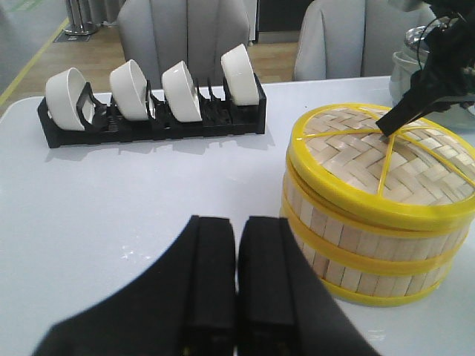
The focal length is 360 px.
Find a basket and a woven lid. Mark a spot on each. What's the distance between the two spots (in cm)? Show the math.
Basket: pixel (378, 208), depth ≈ 33.9 cm
Woven lid: pixel (406, 181), depth ≈ 36.2 cm
Offset in the image plane ≈ 4.3 cm
Depth offset = 36.2 − 33.9 = 2.3 cm
Total distance = √(offset in the image plane² + depth offset²) = √(4.3² + 2.3²) = 4.9 cm
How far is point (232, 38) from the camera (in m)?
1.34
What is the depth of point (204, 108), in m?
0.73
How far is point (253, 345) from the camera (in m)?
0.07
